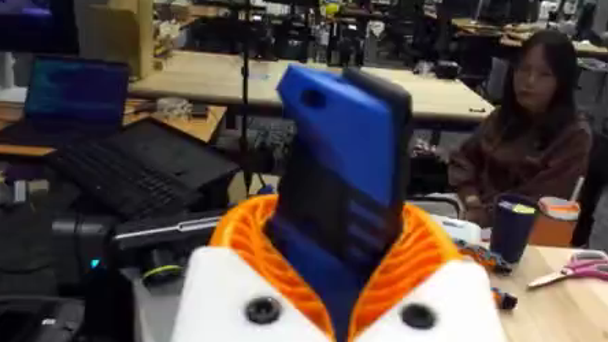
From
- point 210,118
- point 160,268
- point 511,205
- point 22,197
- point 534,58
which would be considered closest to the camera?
point 160,268

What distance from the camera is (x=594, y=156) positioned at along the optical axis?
4.891 ft

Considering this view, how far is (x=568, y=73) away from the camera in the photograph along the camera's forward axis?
1.367m

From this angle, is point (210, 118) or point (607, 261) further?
point (210, 118)

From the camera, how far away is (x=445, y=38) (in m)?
4.132

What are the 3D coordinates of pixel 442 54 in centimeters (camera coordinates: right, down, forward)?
(116.4, -98.1, 414.3)

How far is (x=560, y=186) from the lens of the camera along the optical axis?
1386 mm

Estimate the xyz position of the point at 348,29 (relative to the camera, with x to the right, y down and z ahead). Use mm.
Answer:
(376, -1192, 4204)

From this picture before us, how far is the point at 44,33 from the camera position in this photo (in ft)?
5.398

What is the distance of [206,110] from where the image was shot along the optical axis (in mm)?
1816

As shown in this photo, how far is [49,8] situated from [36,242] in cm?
90.4

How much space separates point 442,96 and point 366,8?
2.719 m

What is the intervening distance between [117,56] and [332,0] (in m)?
2.922

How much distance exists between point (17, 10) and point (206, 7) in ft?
9.058

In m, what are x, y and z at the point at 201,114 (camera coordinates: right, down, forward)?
(-0.354, -0.198, 1.773)

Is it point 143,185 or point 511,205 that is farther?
point 143,185

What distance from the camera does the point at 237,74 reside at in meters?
2.291

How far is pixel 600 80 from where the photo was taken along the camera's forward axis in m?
2.935

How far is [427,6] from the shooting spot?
4.705 metres

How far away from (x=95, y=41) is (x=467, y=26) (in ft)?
9.876

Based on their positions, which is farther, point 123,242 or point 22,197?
point 22,197

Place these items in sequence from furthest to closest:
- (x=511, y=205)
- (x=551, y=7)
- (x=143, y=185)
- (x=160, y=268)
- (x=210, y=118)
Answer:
1. (x=551, y=7)
2. (x=210, y=118)
3. (x=143, y=185)
4. (x=511, y=205)
5. (x=160, y=268)

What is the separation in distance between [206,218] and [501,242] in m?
0.689
